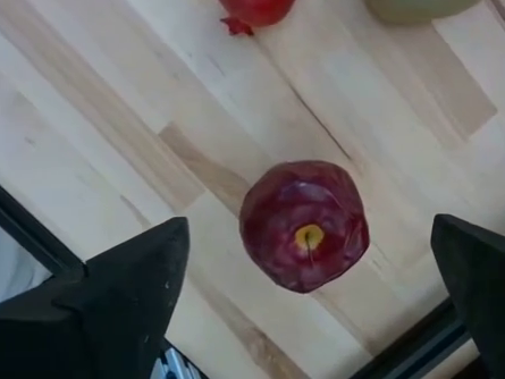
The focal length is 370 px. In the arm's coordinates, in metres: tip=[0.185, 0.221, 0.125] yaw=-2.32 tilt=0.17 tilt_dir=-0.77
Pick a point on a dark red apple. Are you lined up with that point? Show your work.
Dark red apple: at (304, 225)
Spot straight below the gripper: (307, 186)
Offset right in the image ≈ -0.001 m
Offset up in the image ≈ -0.018 m
Image right, in the arm's axes = (cos(yaw), sin(yaw)) = (cos(-2.32), sin(-2.32)) = (-0.681, -0.732)
Image up, in the arm's axes = (-sin(yaw), cos(yaw)) = (0.732, -0.681)
Move = offset right × image right + offset up × image up = -0.001 × (-0.681, -0.732) + (-0.018) × (0.732, -0.681) = (-0.012, 0.013) m
Goal = tip + move = (0.185, 0.221) + (-0.012, 0.013) = (0.173, 0.234) m
Distance to move = √((-0.012)² + 0.013²) = 0.018 m
Lined up (within 0.02 m)? 0.018 < 0.02, so yes
